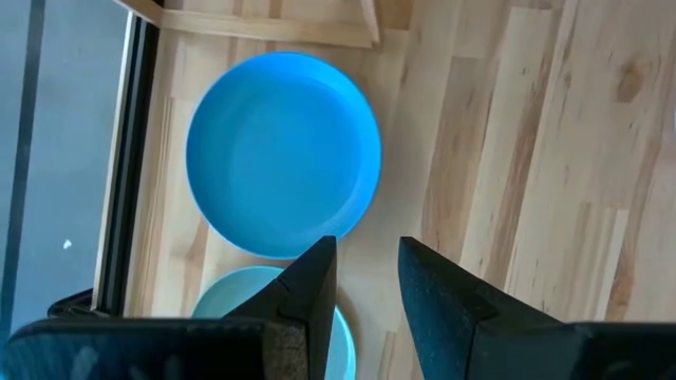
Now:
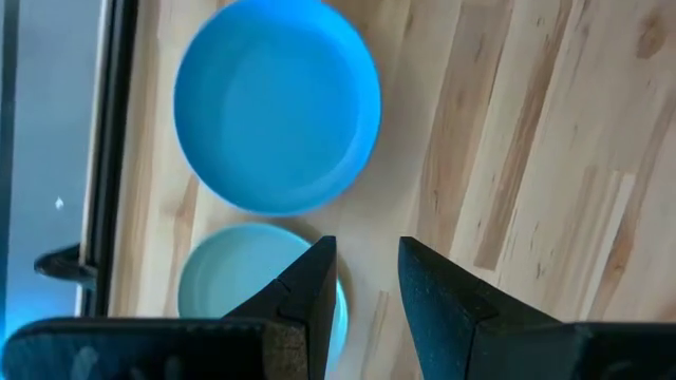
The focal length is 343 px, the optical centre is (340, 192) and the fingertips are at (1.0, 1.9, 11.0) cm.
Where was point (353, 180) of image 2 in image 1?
[357, 222]
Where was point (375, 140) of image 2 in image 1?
[377, 185]
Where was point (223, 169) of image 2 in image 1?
[231, 214]
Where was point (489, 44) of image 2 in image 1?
[479, 94]
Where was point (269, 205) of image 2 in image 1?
[275, 248]
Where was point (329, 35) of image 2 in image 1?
[330, 89]
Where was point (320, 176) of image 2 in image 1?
[324, 219]
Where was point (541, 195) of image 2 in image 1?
[539, 233]
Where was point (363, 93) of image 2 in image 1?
[364, 142]
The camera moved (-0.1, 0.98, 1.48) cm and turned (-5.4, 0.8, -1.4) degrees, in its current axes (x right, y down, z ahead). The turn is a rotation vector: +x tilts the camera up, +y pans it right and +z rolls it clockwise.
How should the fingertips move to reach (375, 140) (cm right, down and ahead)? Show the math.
Same point in image 1: (377, 185)
Lens distortion: small
Without the rotation = (377, 185) rotated by (5.4, -0.8, 1.4) degrees = (373, 153)
Disparity in y = 153 - 140 = 13 px
Pixels from centre = 153 - 192 = -39 px
Depth = (focal length · move down - pixels from centre · move ahead) / disparity = (343 · 0.98 - (-39) · 1.48) / 13 = (336.14 - (-57.72)) / 13 = 393.86 / 13 = 30.3 cm
Right of the camera = (x - centre x) · depth / focal length = (375 - 340) · 30.3 / 343 = 3.1 cm
Down from the camera = (y - centre y) · depth / focal length = (140 - 192) · 30.3 / 343 = -4.6 cm
Offset = (right, down, depth) - fingertips = (3.1, -4.6, 30.3) - (1.0, 1.9, 11.0) = (2.1, -6.5, 19.3) cm
Between the fingers? no
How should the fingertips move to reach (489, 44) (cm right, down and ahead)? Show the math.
Same point in image 1: (479, 94)
Lens distortion: small
Without the rotation = (479, 94) rotated by (5.4, -0.8, 1.4) degrees = (481, 62)
Disparity in y = 62 - 44 = 18 px
Pixels from centre = 62 - 192 = -130 px
Depth = (focal length · move down - pixels from centre · move ahead) / disparity = (343 · 0.98 - (-130) · 1.48) / 18 = (336.14 - (-192.4)) / 18 = 528.54 / 18 = 29.4 cm
Right of the camera ≈ 12.9 cm
Down from the camera ≈ -12.8 cm
Offset = (right, down, depth) - fingertips = (12.9, -12.8, 29.4) - (1.0, 1.9, 11.0) = (11.9, -14.7, 18.4) cm
Between the fingers? no
